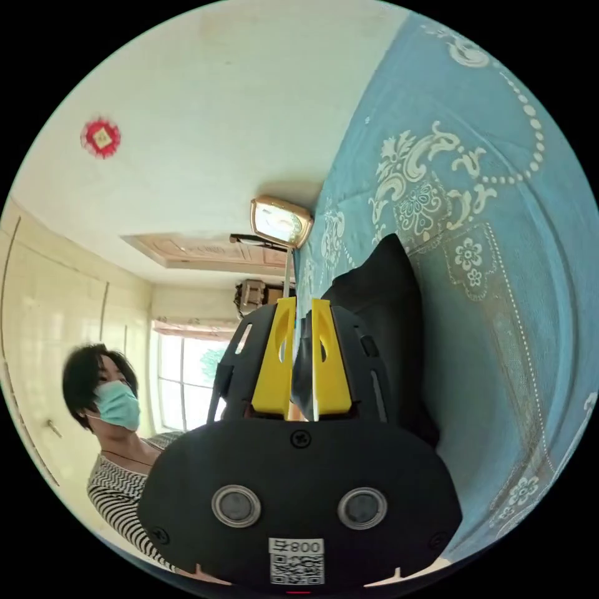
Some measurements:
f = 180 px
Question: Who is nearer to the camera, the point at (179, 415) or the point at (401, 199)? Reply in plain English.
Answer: The closer one is the point at (401, 199).

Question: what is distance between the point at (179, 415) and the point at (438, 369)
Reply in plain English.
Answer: ~5092 millimeters

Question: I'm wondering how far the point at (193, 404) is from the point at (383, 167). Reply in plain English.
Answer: Just about 4821 millimeters.

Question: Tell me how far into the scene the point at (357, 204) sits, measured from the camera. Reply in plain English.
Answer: 442 millimeters from the camera.

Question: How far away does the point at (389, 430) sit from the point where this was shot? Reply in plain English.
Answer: About 45 millimeters.

